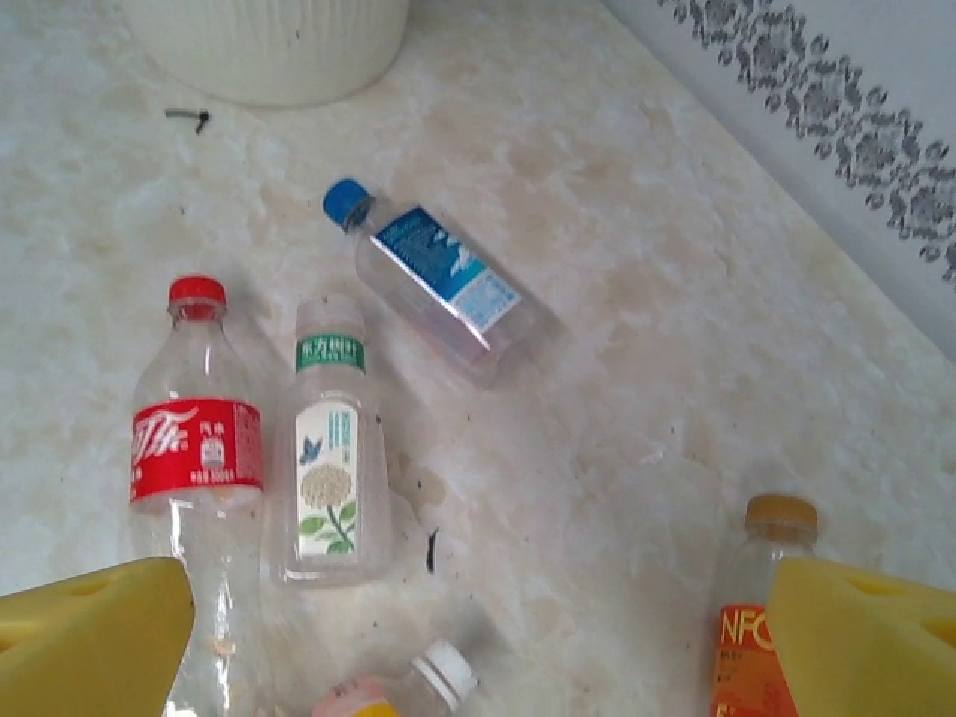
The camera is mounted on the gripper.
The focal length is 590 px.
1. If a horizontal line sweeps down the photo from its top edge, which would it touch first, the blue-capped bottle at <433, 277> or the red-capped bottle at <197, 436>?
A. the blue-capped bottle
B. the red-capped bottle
A.
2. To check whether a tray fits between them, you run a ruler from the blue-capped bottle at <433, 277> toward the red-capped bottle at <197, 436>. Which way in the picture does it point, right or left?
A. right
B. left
B.
